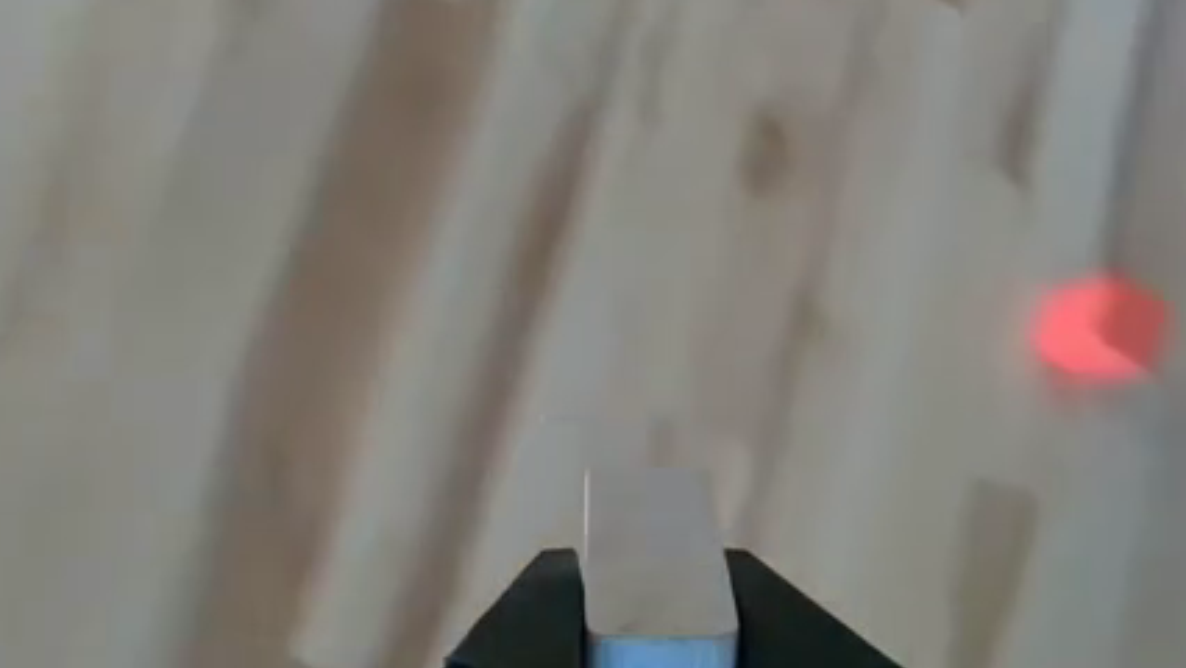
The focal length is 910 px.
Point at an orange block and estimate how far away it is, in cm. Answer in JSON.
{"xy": [1103, 313], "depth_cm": 34.6}
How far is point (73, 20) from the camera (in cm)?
28.4
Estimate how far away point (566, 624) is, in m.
0.08
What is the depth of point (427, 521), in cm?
29.7
